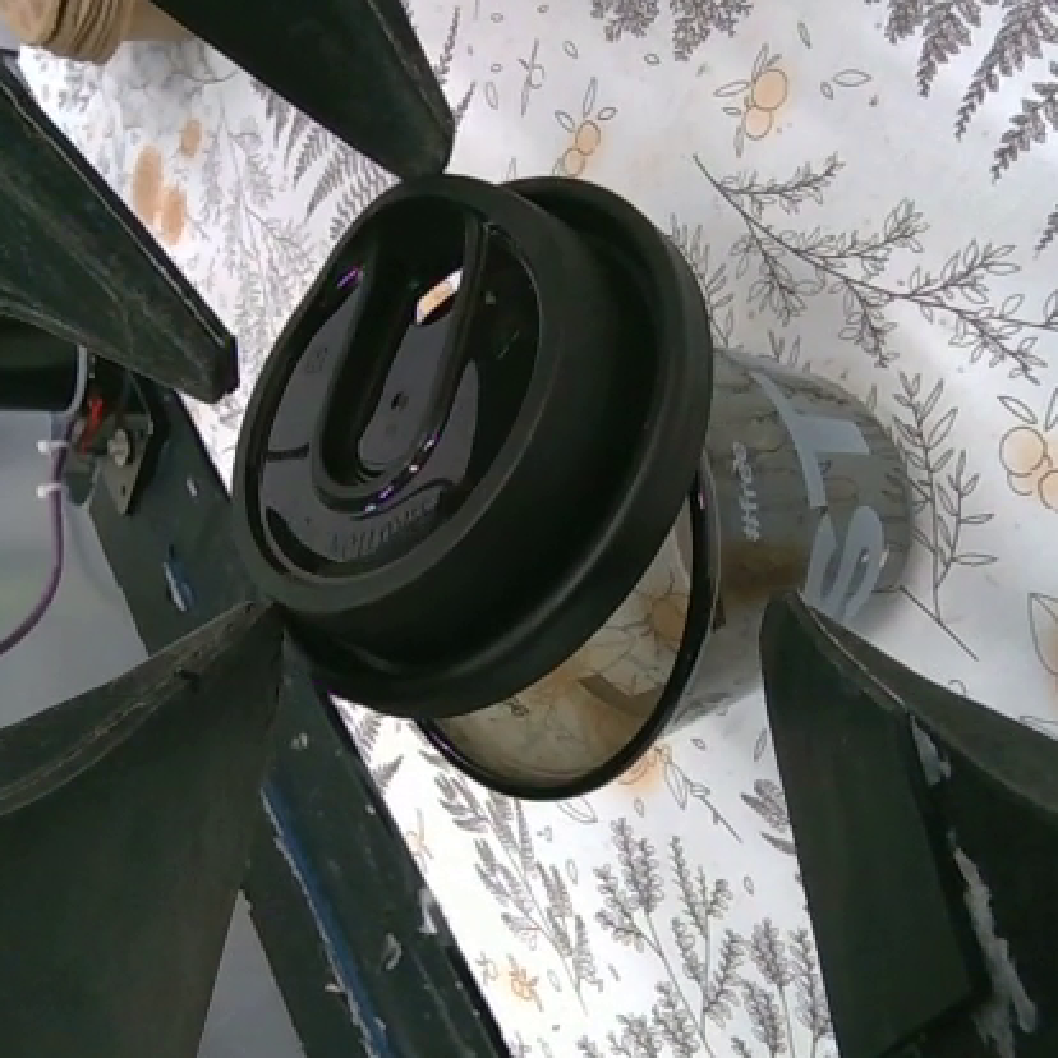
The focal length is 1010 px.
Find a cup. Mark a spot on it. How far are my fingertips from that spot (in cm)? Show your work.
Where the fingertips would meet: at (523, 620), depth ≈ 14.9 cm
Cup: at (517, 494), depth ≈ 12.8 cm
Ahead = object depth − fingertip depth = 12.8 − 14.9 = -2.1 cm
Right of the fingertips ≈ -0.1 cm
Down from the fingertips ≈ -1.9 cm
Total distance = √(ahead² + right² + down²) = √((-2.1)² + (-0.1)² + (-1.9)²) = 2.8 cm
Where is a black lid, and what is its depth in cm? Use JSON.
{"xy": [466, 468], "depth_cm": 13.4}
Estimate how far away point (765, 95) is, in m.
0.240
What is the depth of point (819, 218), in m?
0.230
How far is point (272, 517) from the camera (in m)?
0.158
